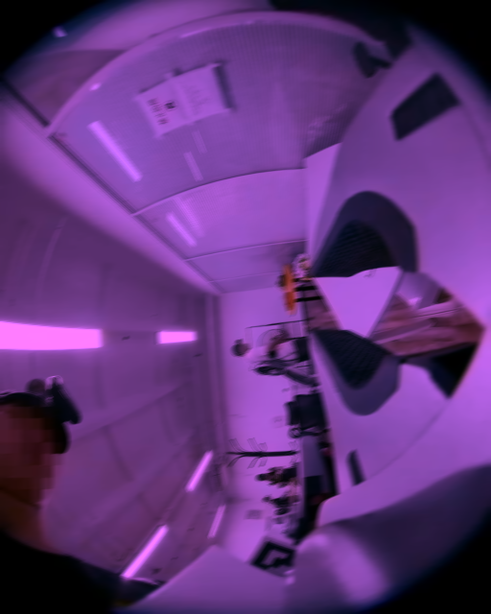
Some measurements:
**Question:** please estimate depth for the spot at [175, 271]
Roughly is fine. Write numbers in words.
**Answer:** Two hundred sixty-four centimetres.

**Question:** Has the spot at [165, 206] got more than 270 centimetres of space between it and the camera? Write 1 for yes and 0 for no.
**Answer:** 0

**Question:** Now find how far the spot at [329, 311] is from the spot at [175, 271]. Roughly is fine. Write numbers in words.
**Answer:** Three hundred sixteen centimetres.

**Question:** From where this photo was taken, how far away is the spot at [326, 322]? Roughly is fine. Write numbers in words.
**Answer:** Two hundred eighty-seven centimetres.

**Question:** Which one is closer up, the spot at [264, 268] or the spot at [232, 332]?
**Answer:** The spot at [264, 268].

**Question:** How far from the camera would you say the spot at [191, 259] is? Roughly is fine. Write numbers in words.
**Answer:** Two hundred twenty-six centimetres.

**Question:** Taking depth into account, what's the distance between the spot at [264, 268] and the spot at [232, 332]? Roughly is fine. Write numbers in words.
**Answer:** Two hundred thirty-eight centimetres.

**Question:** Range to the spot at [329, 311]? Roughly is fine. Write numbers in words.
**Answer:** Two hundred seventy-one centimetres.

